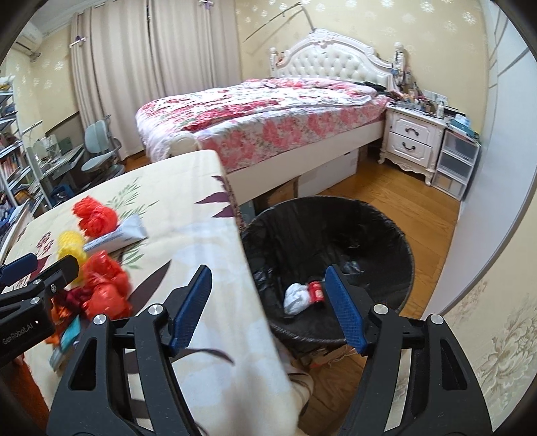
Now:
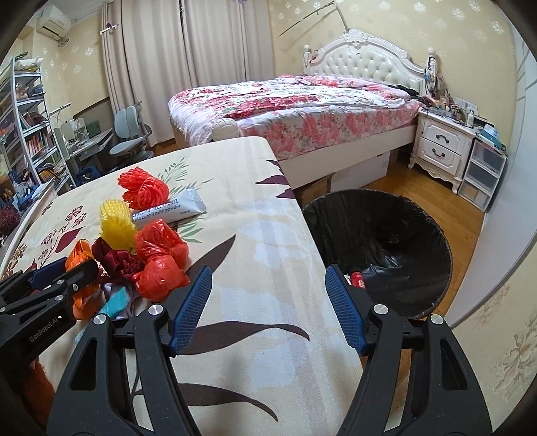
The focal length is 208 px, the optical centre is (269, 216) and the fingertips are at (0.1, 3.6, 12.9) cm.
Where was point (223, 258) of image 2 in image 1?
[158, 285]
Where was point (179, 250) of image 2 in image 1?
[120, 279]
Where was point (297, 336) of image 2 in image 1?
[222, 361]
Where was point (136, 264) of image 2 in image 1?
[87, 293]
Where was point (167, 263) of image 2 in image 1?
[109, 292]
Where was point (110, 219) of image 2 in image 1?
[64, 251]
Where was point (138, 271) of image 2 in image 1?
[87, 299]
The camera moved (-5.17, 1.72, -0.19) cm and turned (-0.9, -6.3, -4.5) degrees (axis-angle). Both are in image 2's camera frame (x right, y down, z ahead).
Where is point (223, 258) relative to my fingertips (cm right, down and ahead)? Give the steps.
Same point in image 1: (158, 285)
Lens distortion: too large to triangulate
Depth by eye: about 19.5 cm
Right of the camera: about -4.5 cm
Down from the camera: about 4.1 cm
From the fingertips = (right, down, depth) - fingertips = (-4.5, 4.1, 19.5) - (0.1, 3.6, 12.9) = (-4.6, 0.5, 6.6) cm
Between the fingers? no
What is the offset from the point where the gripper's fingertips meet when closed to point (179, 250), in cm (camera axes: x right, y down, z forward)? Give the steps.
Same point in image 1: (120, 279)
Lens distortion: too large to triangulate
Depth by eye: about 17.6 cm
Right of the camera: about -8.3 cm
Down from the camera: about 3.1 cm
From the fingertips = (right, down, depth) - fingertips = (-8.3, 3.1, 17.6) - (0.1, 3.6, 12.9) = (-8.4, -0.5, 4.7) cm
Between the fingers? no
